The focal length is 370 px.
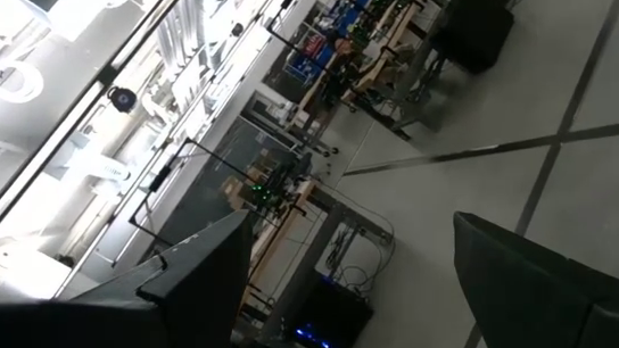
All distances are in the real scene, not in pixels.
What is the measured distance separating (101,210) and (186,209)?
45.71 inches

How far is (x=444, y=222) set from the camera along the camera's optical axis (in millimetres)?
2539

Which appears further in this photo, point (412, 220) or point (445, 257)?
point (412, 220)

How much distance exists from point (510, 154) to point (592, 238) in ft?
2.92

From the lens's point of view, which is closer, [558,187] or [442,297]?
[558,187]

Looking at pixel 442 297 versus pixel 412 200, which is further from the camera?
pixel 412 200

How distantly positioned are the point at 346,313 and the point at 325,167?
97.37 inches

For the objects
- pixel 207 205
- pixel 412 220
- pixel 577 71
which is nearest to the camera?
pixel 577 71

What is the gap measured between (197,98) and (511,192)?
3.81 m

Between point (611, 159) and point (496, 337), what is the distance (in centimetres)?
203.3

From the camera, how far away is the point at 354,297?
2.72 metres

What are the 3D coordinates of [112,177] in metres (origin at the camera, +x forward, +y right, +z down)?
(4.550, -2.387, 0.046)

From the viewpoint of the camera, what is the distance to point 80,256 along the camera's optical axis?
14.651ft

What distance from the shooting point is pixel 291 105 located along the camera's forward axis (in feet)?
15.31

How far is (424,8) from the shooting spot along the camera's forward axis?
3.58 metres

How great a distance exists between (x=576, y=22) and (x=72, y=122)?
3640 millimetres

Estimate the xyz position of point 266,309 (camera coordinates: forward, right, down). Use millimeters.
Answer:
(3038, -344, 1106)

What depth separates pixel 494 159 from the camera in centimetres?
240.0

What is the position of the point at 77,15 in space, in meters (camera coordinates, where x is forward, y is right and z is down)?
(2.503, -1.557, -1.070)

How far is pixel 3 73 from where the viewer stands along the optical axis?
3044 mm

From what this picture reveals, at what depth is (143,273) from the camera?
6.9 centimetres

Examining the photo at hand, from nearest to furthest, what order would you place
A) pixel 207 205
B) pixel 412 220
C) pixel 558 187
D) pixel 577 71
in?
1. pixel 558 187
2. pixel 577 71
3. pixel 412 220
4. pixel 207 205

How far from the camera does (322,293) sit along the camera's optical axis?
2718mm
